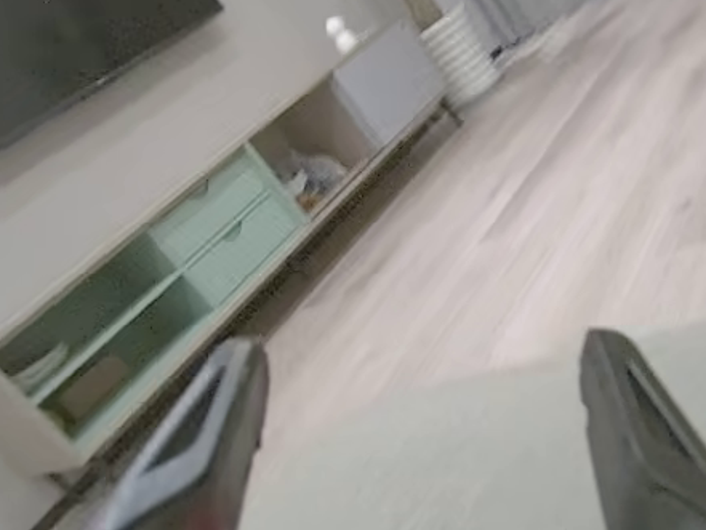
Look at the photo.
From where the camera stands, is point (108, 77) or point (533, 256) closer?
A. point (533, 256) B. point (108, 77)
A
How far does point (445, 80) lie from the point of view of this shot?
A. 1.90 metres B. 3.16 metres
B
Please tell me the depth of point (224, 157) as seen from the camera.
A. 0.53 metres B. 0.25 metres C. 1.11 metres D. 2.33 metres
D
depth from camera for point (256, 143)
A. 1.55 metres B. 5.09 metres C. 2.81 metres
C
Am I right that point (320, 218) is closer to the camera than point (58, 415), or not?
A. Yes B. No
B
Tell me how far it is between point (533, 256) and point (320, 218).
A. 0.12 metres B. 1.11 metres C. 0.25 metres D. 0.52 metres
B
